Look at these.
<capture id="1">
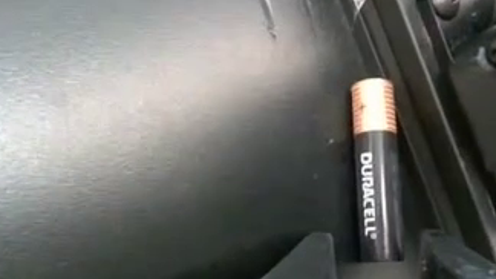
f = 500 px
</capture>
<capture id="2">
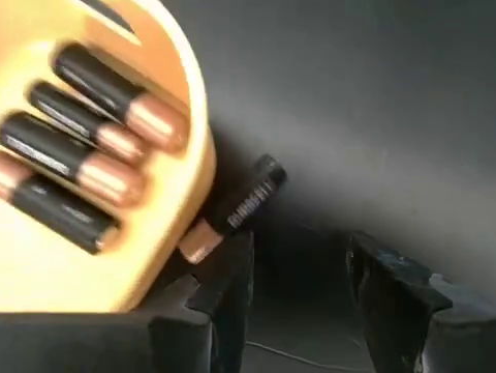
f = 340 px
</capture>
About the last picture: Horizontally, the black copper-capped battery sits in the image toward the left.
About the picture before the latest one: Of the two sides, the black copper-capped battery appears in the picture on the right.
